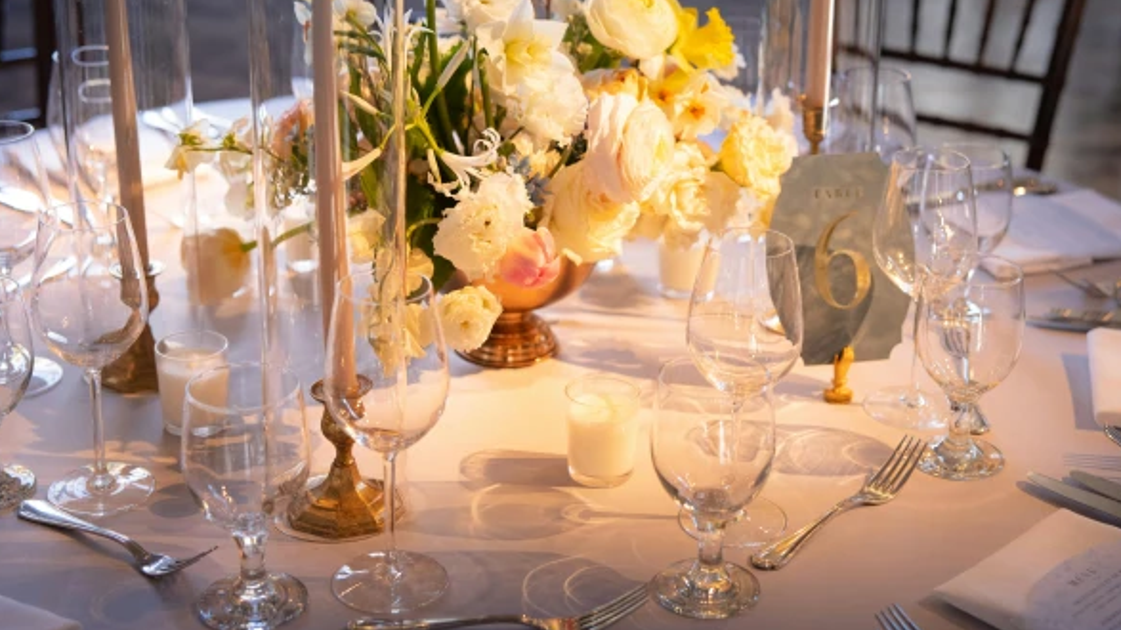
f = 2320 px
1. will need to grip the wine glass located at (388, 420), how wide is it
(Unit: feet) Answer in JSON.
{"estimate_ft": 0.2}
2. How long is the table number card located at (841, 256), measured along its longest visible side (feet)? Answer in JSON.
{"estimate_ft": 0.5}
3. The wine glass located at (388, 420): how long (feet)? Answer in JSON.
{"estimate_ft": 0.6}
